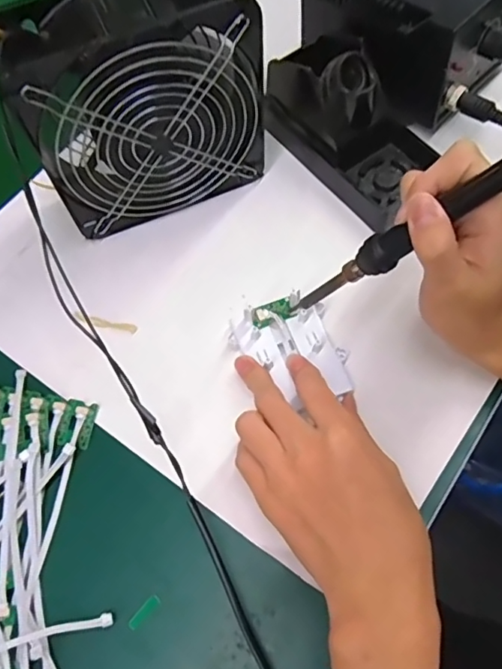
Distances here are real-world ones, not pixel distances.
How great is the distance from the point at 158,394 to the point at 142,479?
0.057 meters

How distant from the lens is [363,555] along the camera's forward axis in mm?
258

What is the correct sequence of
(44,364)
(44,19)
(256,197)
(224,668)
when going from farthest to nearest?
(256,197) → (44,364) → (44,19) → (224,668)

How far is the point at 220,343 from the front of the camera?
1.234ft

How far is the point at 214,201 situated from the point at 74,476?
235 mm

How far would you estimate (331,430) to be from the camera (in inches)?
10.98

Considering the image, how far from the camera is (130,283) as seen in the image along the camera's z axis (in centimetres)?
40.4

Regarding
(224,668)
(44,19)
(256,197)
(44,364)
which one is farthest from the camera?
(256,197)

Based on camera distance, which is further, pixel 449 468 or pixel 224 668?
pixel 449 468

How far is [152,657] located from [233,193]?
1.093 ft

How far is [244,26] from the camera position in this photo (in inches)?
12.44

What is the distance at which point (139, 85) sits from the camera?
322 mm

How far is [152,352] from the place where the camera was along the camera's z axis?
0.373m

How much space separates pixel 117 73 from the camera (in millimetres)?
310

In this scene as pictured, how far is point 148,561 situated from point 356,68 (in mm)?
362

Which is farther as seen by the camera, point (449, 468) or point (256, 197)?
point (256, 197)

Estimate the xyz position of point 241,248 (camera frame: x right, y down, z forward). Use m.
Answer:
(-0.007, -0.065, 0.412)

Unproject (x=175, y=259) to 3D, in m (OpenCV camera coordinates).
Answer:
(-0.058, -0.056, 0.411)

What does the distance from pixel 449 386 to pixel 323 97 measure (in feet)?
0.729

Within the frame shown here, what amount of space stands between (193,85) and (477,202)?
18.1cm

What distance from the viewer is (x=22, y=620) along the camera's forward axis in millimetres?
295

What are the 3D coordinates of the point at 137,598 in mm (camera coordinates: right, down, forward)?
(-67, 157, 304)
